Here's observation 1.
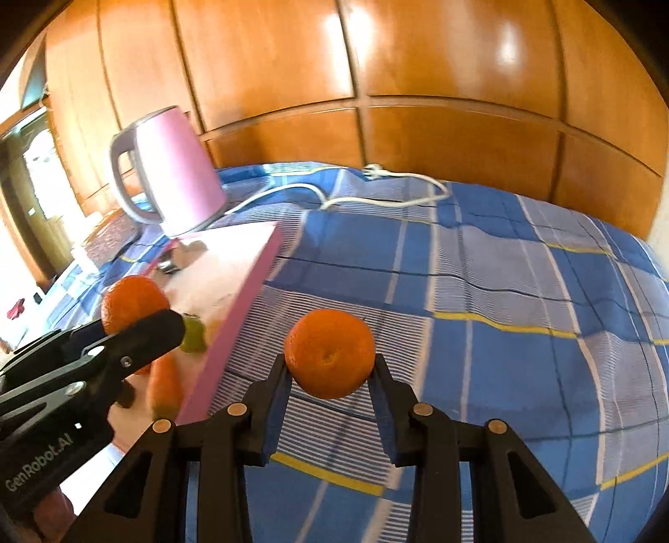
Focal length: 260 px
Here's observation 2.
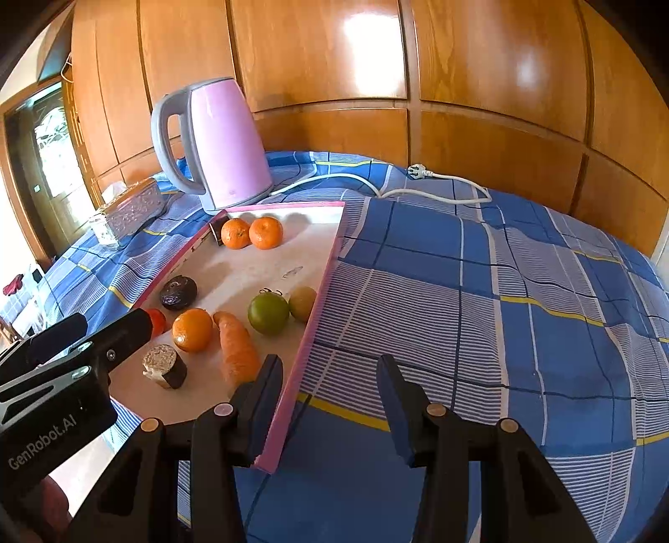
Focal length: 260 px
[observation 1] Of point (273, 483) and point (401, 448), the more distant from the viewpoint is point (273, 483).
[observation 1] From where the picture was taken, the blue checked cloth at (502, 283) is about 23 centimetres away.
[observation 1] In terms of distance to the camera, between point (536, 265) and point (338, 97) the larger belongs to point (338, 97).
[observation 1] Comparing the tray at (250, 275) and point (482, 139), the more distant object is point (482, 139).
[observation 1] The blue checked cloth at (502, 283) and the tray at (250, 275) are 26 centimetres apart.
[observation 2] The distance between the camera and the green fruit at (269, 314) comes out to 19 centimetres.
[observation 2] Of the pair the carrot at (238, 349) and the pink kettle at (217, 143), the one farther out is the pink kettle.
